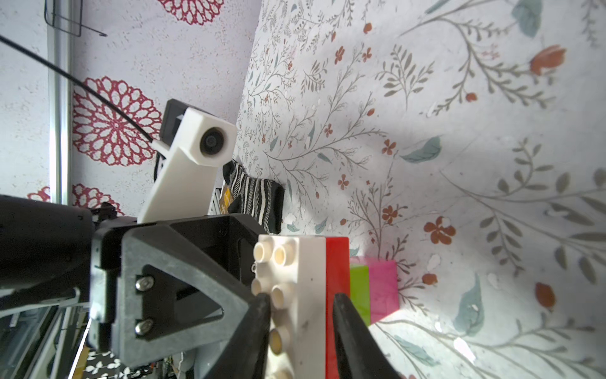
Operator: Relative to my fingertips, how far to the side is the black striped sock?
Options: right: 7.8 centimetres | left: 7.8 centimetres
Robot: left: 7.8 centimetres
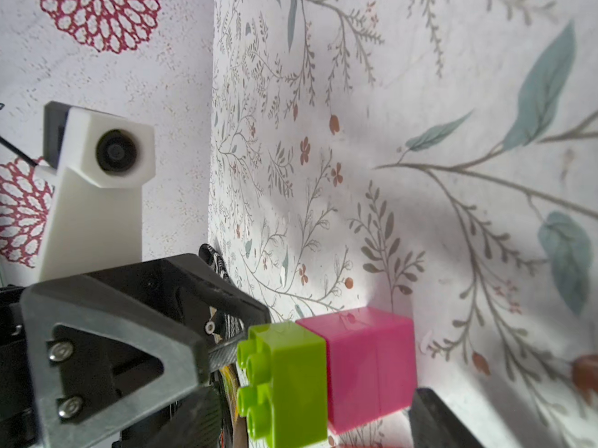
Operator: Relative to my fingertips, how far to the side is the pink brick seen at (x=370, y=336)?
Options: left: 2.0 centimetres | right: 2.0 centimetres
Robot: right: 2.0 centimetres
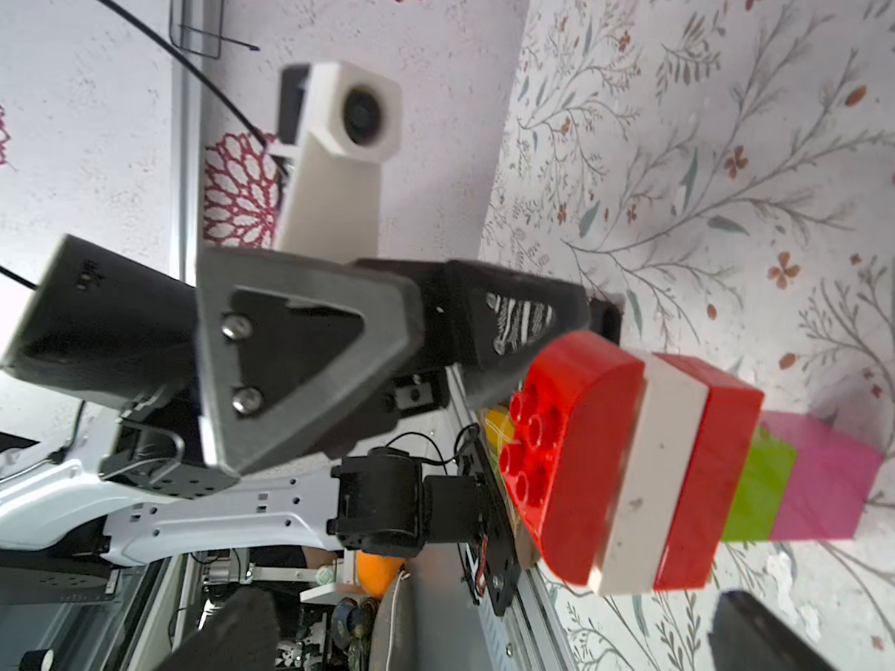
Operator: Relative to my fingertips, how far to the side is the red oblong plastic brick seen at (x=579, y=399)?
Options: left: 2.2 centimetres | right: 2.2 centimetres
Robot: right: 2.2 centimetres
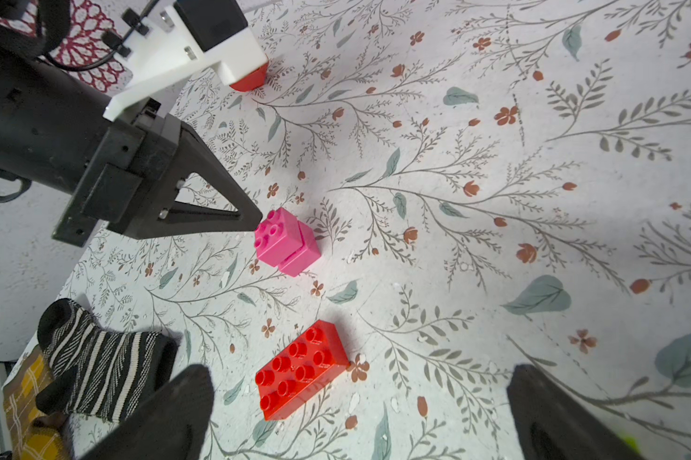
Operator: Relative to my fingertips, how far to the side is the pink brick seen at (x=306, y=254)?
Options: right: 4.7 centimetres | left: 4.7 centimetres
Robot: left: 4.7 centimetres
